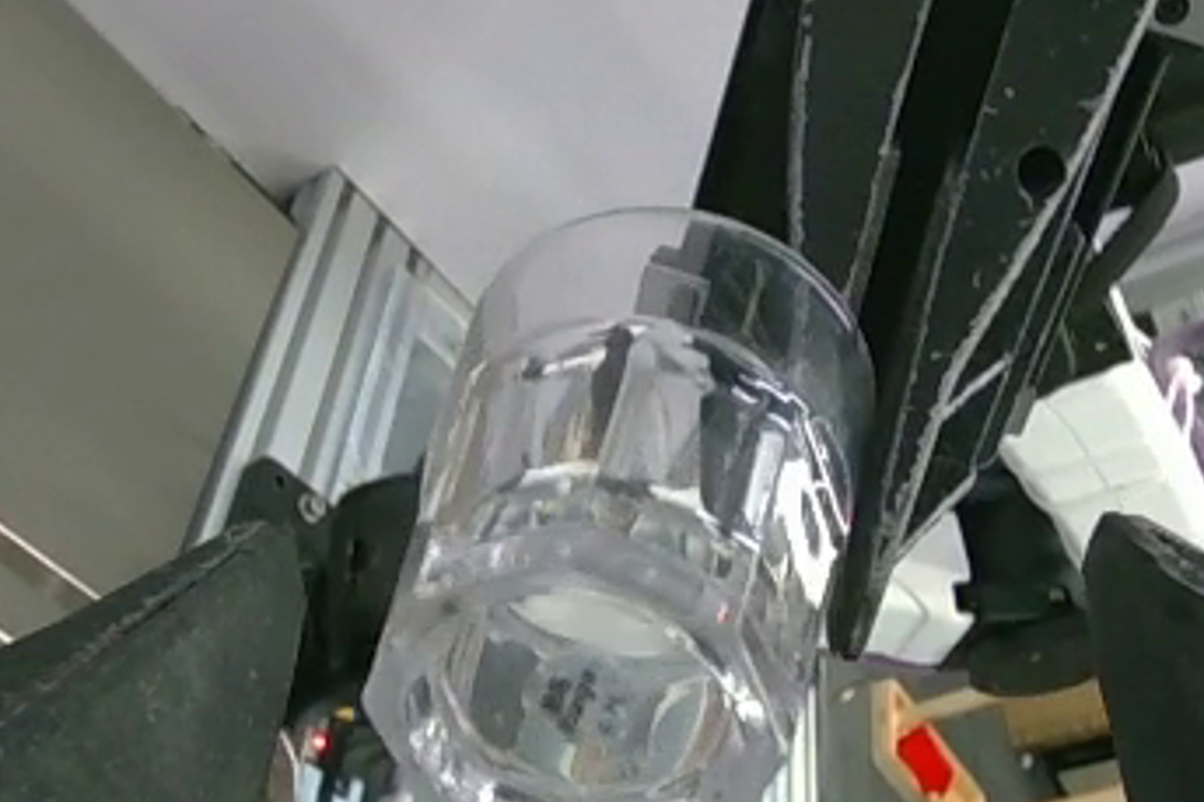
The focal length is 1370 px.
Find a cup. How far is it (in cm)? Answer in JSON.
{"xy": [596, 667], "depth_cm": 14.6}
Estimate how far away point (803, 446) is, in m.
0.17
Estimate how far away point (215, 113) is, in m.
0.75
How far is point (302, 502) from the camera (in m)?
0.66
